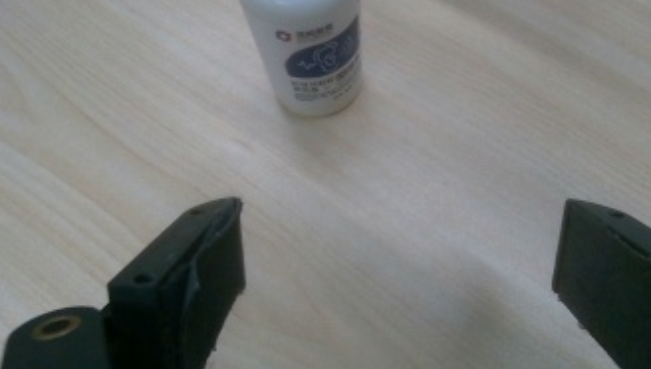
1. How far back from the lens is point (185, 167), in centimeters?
around 14.4 cm
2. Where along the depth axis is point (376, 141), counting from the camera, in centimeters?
around 14.1 cm
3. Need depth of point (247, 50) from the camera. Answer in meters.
around 0.156 m
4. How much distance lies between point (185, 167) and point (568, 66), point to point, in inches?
around 5.3 in
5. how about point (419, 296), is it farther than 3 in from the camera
yes
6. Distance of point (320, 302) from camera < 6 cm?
no
